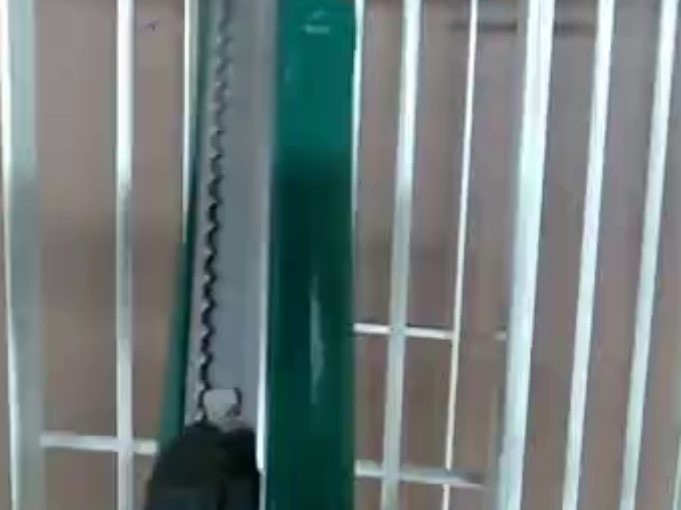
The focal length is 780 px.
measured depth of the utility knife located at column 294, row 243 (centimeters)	11.3
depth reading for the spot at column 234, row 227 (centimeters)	12.5
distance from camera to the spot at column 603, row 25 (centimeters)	28.4
